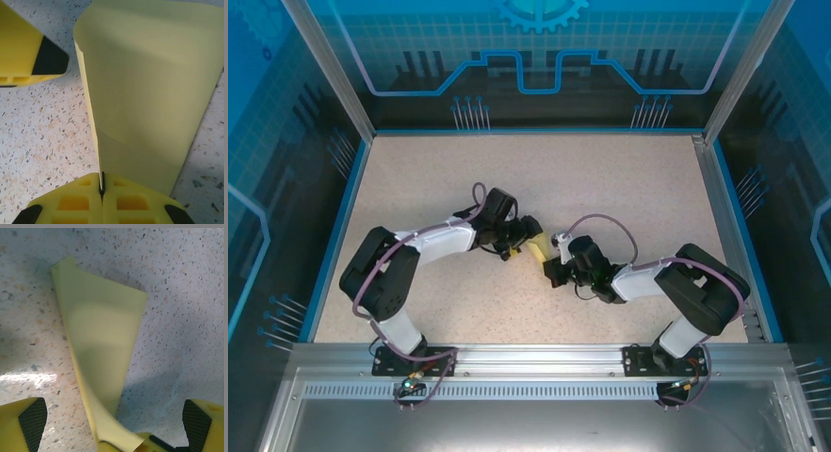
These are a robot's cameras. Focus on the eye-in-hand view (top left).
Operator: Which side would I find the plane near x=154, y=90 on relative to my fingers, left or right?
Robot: Right
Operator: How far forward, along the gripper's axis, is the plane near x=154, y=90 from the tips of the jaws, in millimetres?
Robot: 47 mm
